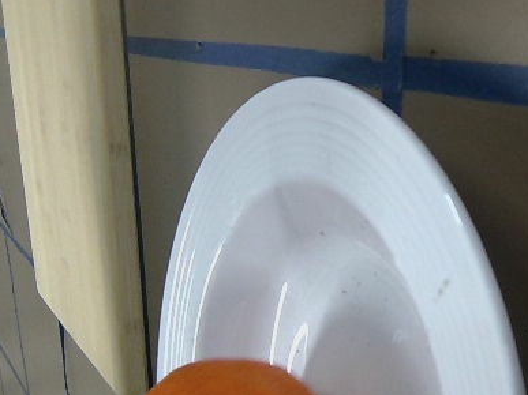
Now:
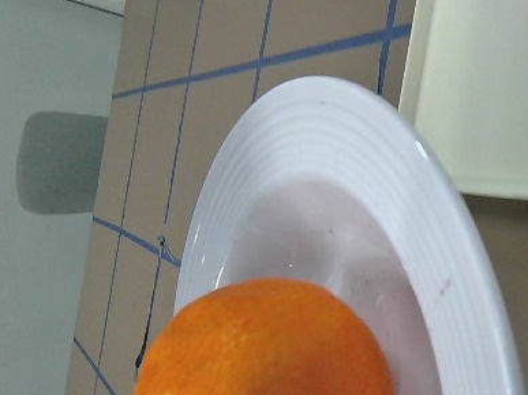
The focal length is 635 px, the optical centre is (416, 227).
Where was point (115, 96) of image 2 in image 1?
out of view
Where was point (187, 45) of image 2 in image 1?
out of view
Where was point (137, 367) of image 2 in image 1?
out of view
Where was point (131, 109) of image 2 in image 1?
out of view
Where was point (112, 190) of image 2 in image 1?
out of view
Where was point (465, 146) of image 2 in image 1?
out of view
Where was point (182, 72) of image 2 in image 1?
out of view
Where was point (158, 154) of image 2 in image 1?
out of view
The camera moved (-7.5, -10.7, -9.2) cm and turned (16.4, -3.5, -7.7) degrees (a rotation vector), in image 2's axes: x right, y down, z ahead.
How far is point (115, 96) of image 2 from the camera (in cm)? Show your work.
Match in image 1: out of view, so can't triangulate
Depth: about 119.7 cm
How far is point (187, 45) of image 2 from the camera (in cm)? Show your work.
Match in image 1: out of view, so can't triangulate
Depth: about 87.6 cm
